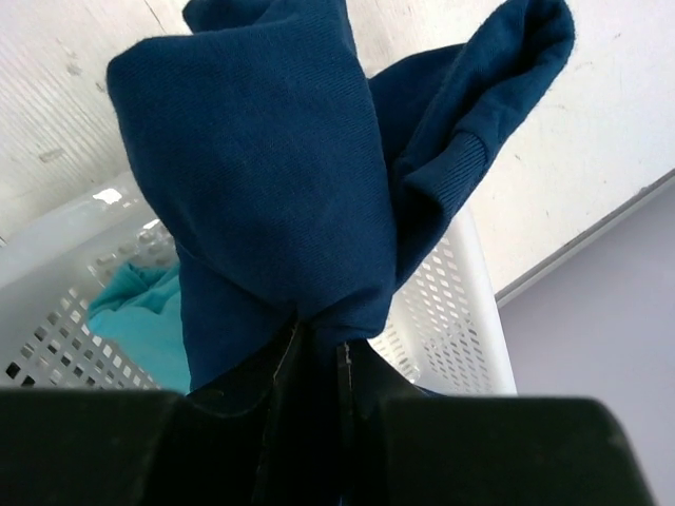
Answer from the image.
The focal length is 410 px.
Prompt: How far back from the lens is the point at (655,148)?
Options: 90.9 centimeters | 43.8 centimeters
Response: 43.8 centimeters

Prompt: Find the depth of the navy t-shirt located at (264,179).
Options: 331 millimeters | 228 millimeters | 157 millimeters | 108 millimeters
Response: 108 millimeters

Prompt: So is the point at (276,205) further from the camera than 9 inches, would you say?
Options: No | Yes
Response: No

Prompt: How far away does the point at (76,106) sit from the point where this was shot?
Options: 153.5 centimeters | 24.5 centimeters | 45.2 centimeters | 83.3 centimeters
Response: 24.5 centimeters

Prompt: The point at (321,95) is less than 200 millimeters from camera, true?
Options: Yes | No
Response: Yes

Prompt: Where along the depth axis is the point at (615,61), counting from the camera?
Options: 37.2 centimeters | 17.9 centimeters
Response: 37.2 centimeters

